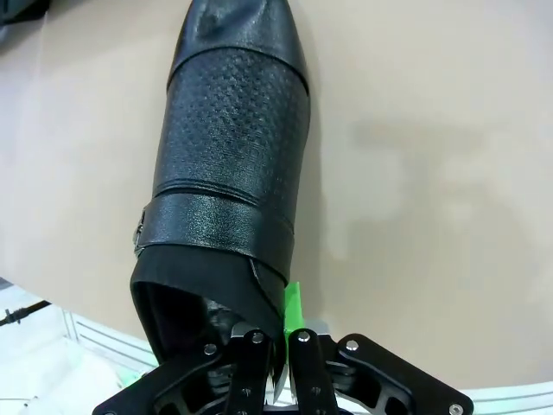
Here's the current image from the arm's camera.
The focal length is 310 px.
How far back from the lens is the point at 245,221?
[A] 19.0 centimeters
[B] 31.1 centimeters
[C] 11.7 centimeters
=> C
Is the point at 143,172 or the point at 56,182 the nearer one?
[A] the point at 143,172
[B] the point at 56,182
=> A
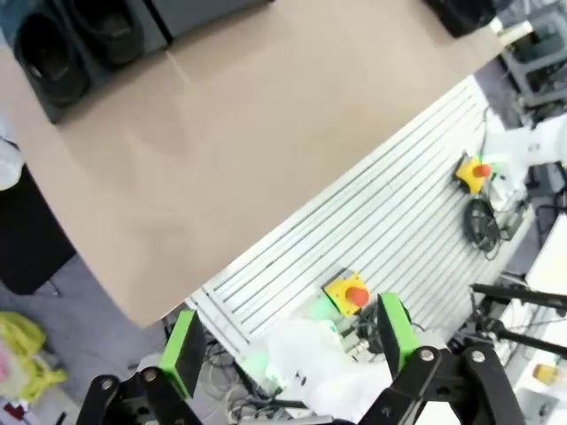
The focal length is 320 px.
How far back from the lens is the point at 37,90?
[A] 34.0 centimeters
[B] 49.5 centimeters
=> A
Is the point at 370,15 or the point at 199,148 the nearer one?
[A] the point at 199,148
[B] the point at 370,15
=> A
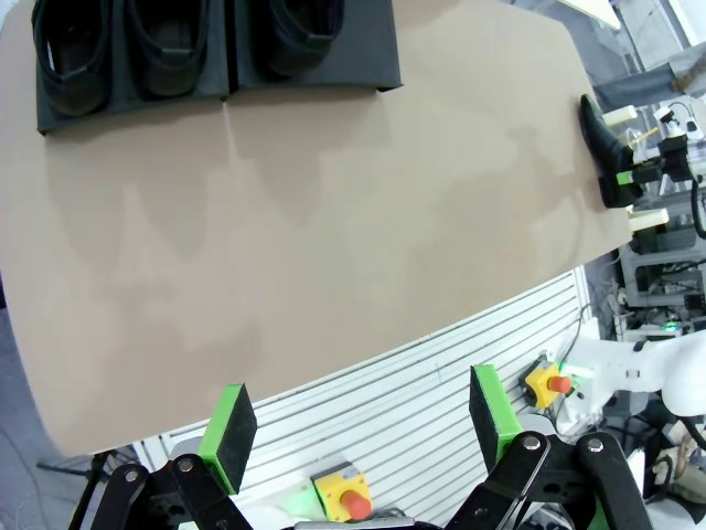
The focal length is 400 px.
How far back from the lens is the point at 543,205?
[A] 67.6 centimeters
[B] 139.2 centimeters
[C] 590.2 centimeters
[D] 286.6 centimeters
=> A
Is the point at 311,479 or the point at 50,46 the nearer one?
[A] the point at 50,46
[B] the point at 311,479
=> A
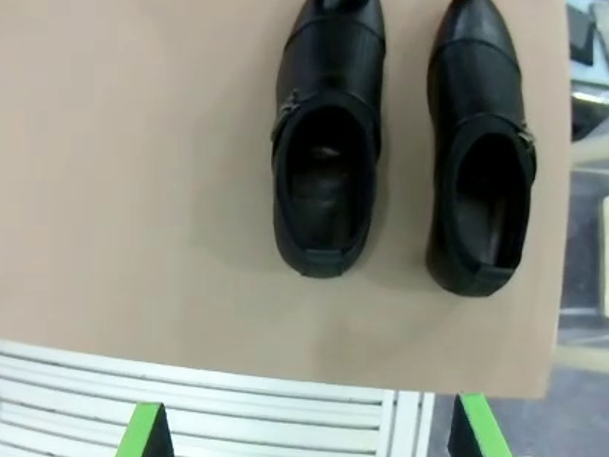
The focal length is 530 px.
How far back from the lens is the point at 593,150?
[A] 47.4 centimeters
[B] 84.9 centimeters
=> B
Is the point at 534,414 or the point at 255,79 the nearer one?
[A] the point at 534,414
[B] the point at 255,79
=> B
